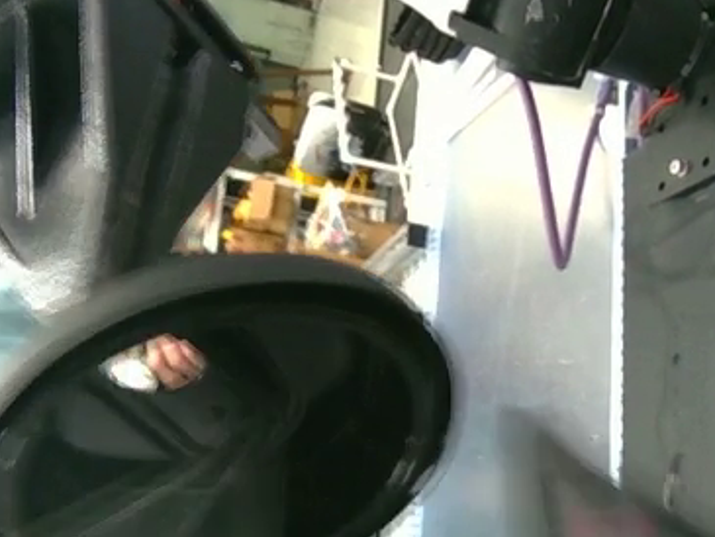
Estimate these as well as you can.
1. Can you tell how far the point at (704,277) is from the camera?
That's 43 cm.
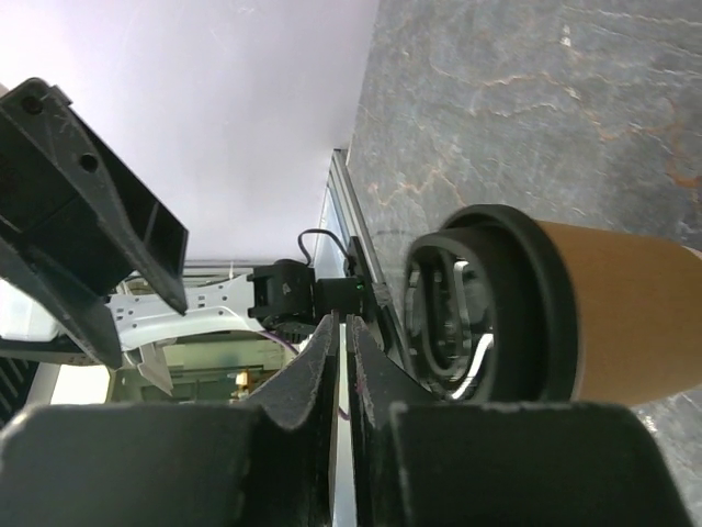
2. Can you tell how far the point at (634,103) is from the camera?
That's 20 cm.
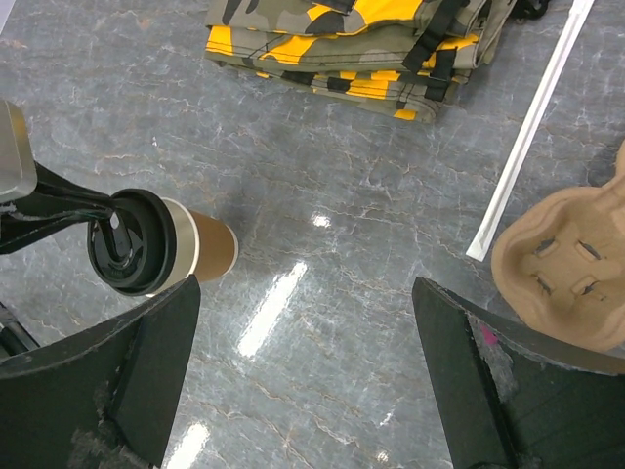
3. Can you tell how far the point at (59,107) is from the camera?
That's 53 cm.
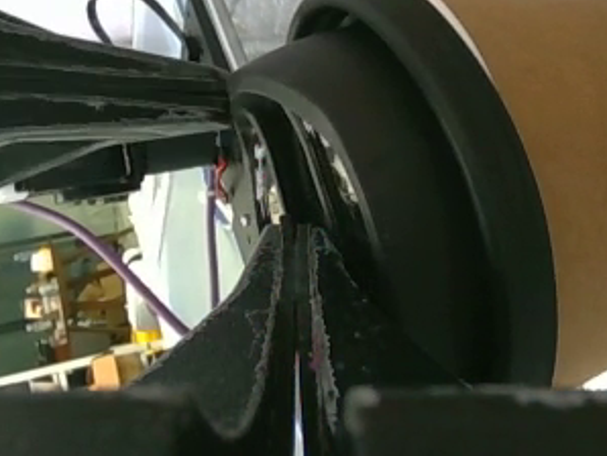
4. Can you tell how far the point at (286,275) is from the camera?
That's 12 cm.
